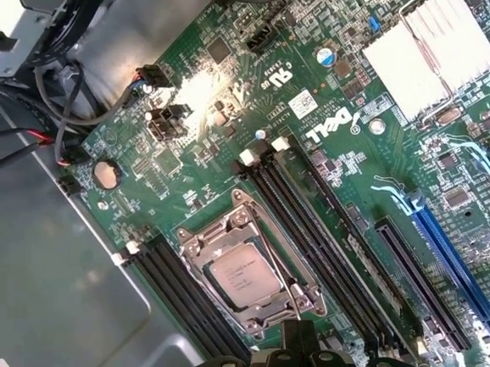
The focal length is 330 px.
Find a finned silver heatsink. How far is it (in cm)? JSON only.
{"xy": [453, 52], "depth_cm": 14.8}
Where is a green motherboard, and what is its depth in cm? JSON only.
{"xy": [280, 86], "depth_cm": 18.8}
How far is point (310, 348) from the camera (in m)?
0.116
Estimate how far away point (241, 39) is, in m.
0.186
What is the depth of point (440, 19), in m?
0.147
